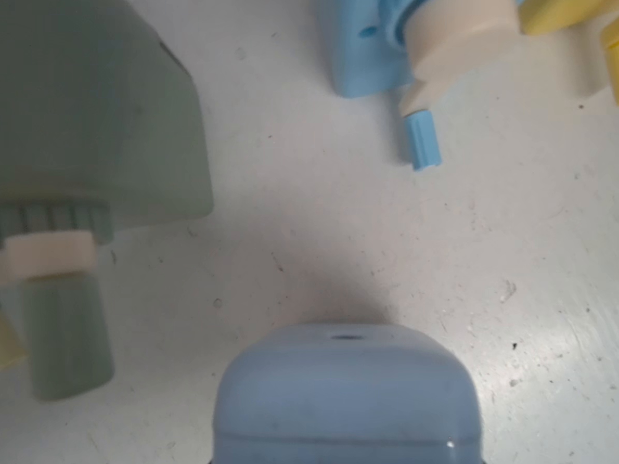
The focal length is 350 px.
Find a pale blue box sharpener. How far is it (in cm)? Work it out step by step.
Location: (345, 402)
Opposite edges: (214, 432), (480, 432)
Size in pixels = 480 - 214 = 266 px
Real size ≈ 5.0 cm
Distance from the camera = focal length · real size / size in pixels = 350 · 5.0 / 266 = 6.6 cm
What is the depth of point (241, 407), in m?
0.065
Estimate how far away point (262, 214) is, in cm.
15.0
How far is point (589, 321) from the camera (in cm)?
15.1
